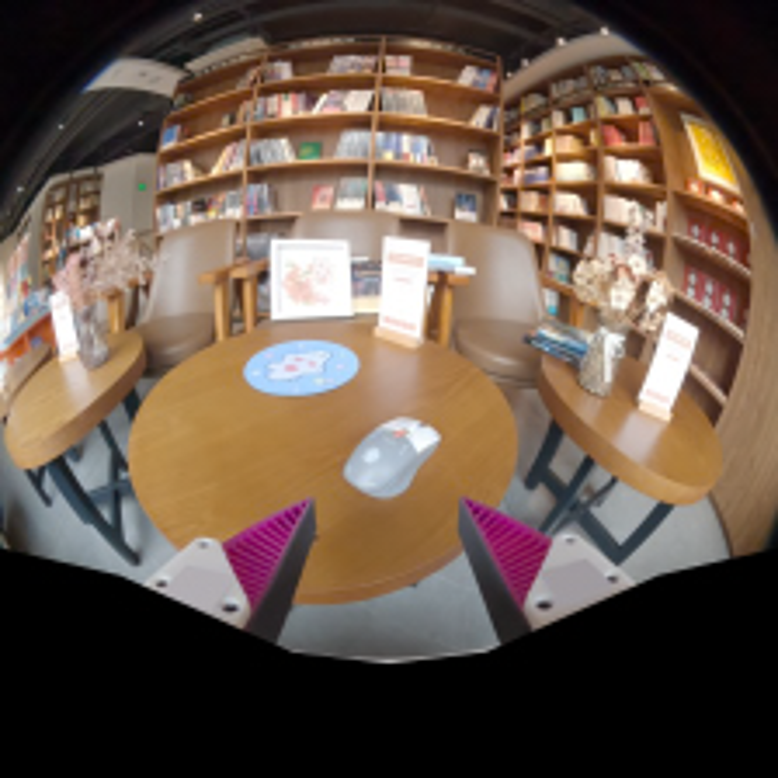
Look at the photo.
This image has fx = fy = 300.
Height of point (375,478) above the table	0.8 in
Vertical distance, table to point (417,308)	3.1 in
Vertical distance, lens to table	9.8 in
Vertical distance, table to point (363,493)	0.0 in
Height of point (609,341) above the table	4.5 in
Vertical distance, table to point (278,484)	0.0 in
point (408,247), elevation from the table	7.7 in
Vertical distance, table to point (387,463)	1.2 in
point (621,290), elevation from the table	8.7 in
